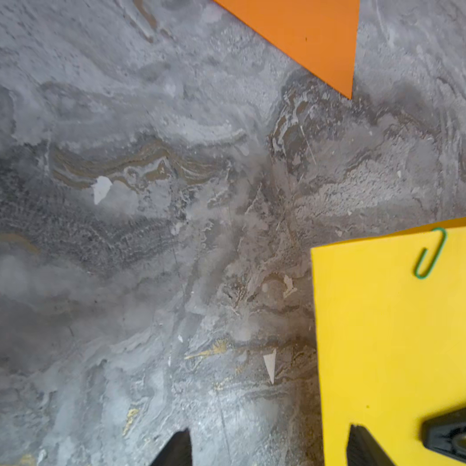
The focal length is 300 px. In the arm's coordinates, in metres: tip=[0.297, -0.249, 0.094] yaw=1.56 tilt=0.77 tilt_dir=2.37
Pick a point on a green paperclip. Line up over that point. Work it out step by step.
Green paperclip: pixel (429, 253)
Where the gripper would land: (190, 379)
Offset right in the image ≈ 0.076 m
Offset up in the image ≈ 0.060 m
Image right, in the arm's axes = (cos(yaw), sin(yaw)) = (cos(1.56), sin(1.56)) = (0.011, 1.000)
Image up, in the arm's axes = (-sin(yaw), cos(yaw)) = (-1.000, 0.011)
Move = offset right × image right + offset up × image up = 0.076 × (0.011, 1.000) + 0.060 × (-1.000, 0.011) = (-0.059, 0.077) m
Target = tip + move = (0.297, -0.249) + (-0.059, 0.077) = (0.238, -0.172) m
Length of the move = √((-0.059)² + 0.077²) = 0.097 m
Already lined up (within 0.02 m)? 0.097 ≥ 0.02, so no
